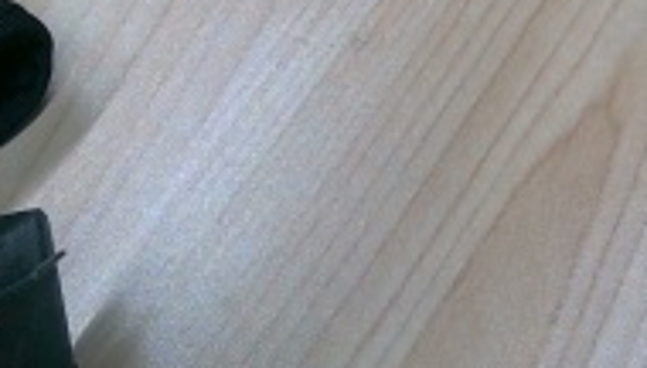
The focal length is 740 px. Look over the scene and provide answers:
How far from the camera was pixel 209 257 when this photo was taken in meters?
0.103

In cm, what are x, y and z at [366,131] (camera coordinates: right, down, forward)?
(0.7, -0.8, 11.1)

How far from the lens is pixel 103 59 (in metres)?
0.119

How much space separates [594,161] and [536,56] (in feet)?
0.065

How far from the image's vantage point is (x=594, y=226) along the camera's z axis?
10.2 cm

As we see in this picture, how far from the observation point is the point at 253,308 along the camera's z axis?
0.099 m

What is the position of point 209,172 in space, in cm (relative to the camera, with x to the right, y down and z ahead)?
(-1.6, -0.1, 10.9)

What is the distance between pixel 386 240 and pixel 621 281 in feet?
0.107

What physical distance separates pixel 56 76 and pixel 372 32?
4.9 cm

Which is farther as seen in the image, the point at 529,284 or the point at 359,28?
the point at 359,28

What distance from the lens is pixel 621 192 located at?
0.341ft

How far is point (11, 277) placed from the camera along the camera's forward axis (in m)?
0.076

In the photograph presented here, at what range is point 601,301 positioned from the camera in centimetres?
9.7

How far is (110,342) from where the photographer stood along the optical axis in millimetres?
98

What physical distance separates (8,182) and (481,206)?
6.8 centimetres

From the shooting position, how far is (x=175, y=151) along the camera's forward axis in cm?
11.1

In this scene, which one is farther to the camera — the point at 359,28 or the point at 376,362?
the point at 359,28

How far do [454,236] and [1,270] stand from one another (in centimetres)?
5.7

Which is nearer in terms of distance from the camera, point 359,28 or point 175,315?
point 175,315

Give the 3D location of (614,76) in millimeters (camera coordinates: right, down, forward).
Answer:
(45, -16, 113)
